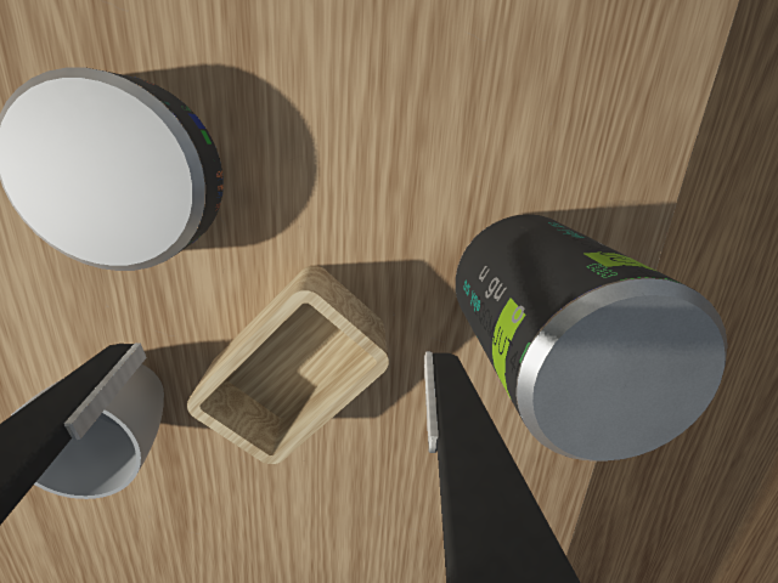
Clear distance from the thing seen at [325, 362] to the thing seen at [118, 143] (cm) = 5.0
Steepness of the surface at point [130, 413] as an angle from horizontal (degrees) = 87
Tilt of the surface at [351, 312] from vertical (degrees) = 0
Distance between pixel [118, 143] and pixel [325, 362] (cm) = 14.9
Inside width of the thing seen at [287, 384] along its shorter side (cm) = 4.9
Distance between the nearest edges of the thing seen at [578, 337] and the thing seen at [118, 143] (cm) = 12.9
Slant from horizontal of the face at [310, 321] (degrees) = 0
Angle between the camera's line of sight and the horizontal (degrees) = 68
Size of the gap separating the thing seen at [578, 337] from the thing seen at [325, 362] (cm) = 4.6
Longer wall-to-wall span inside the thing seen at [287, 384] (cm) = 8.4
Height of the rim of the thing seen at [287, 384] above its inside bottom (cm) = 3.2
